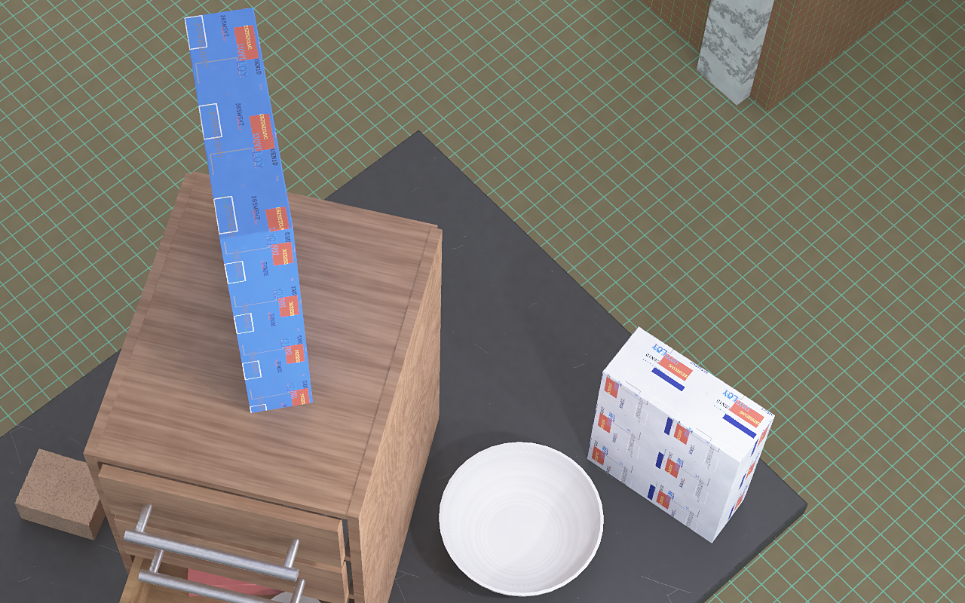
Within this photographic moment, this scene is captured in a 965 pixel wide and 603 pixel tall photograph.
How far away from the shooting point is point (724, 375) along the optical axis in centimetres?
310.4

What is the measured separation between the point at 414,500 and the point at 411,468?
106mm

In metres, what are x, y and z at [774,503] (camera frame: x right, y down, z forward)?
(0.306, 0.211, 2.093)

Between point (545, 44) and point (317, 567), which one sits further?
point (545, 44)

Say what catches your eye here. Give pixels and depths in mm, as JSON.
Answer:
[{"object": "box", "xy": [250, 206], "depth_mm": 1442}]

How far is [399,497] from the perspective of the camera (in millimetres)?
1924

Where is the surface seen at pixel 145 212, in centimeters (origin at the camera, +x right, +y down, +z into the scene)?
(-54.2, -14.2, 321.5)

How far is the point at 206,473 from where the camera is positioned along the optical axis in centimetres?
166.2

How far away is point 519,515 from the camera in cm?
207.4

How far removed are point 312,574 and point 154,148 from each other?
163.7 centimetres

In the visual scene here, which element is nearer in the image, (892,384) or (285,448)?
(285,448)

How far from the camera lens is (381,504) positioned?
1782 mm

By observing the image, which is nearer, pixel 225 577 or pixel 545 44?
pixel 225 577

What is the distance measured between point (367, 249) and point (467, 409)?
0.410m

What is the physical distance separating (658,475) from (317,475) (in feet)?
1.579

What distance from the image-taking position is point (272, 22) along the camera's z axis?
11.148ft

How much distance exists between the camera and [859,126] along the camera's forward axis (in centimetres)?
333.0

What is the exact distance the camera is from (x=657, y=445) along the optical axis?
197.4 centimetres
